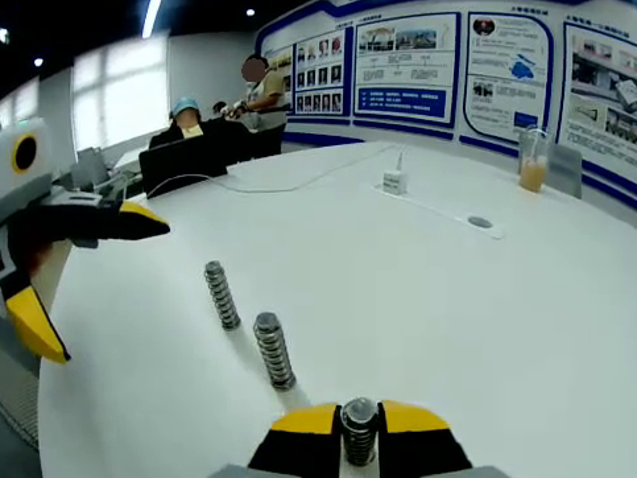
Can you tell how far the point at [206, 184] is from the camera, in cm? 64cm
Can you tell how far the point at [152, 123] is from the camera, in cm? 365cm
Can you tell how far the point at [468, 104] is from the camera, in cm? 176cm
Can you tell how far the point at [373, 151] is from the camera, in cm? 91cm
Can you tell how far the point at [592, 328] is from the camera, in cm? 16cm
Can you tell how far the point at [455, 66] is from the camera, in cm? 171cm
What's the depth to the point at [536, 458], in cm? 8cm
Please estimate how far the point at [468, 104] lies from the point at [536, 458]. Report lengths in cm. 230cm
